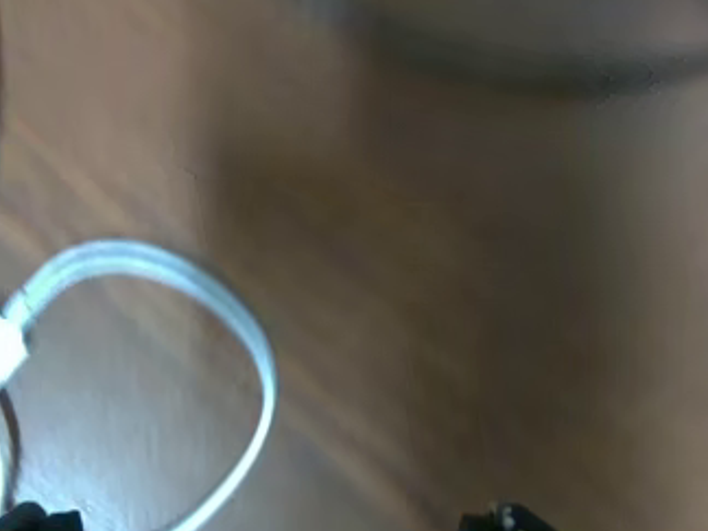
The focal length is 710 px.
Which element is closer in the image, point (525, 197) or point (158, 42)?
point (158, 42)

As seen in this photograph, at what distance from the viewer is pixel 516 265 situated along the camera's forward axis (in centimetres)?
22.9

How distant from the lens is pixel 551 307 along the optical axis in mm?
231

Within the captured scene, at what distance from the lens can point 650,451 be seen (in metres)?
0.235

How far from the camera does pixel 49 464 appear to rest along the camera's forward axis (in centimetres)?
19.0

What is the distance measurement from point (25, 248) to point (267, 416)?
0.085 m

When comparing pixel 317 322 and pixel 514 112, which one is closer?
pixel 317 322

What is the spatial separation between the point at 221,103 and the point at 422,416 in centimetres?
11.2

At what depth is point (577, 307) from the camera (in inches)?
9.18

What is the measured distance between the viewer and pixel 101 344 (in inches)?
7.74

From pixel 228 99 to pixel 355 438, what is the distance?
108mm

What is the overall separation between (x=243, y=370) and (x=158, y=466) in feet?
0.121

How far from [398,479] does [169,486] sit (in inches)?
2.69

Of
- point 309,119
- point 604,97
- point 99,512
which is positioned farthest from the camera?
point 604,97

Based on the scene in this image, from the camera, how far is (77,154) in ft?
0.654

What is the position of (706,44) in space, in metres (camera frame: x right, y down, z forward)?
(0.116, -0.073, 0.252)

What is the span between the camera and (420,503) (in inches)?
8.49

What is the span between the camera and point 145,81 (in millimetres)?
206

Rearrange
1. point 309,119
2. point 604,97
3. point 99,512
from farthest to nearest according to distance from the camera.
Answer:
point 604,97
point 309,119
point 99,512

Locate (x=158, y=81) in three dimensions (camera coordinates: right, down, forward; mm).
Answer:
(-58, -54, 207)

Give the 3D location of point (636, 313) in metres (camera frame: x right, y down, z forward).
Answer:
(0.089, 0.016, 0.238)

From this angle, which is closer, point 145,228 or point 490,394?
point 145,228

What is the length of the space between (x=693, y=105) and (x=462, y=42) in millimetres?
82
